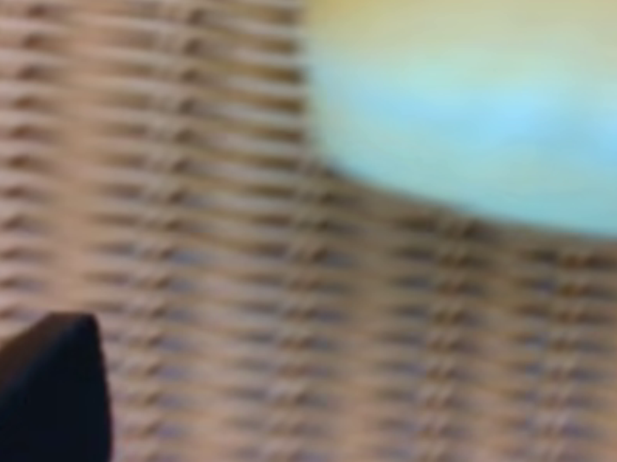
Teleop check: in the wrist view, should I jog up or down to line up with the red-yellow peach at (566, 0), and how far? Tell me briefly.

Around 4 centimeters up, I think.

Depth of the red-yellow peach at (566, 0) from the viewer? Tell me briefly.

Looks like 11 centimeters.

